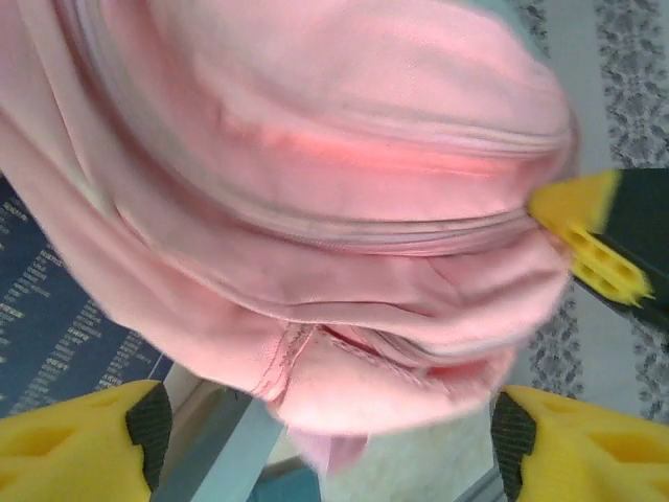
In this image, which is closer: the spot at <594, 424> or the spot at <257, 462>?
spot at <594, 424>
In this image, which is closer: the spot at <599, 167> or the spot at <112, 416>?
spot at <112, 416>
In this image, which is closer: the spot at <566, 417> or the spot at <70, 377>?
spot at <566, 417>
The spot at <599, 167> and the spot at <594, 424>: distance in centimeters? Digits only.
63.0
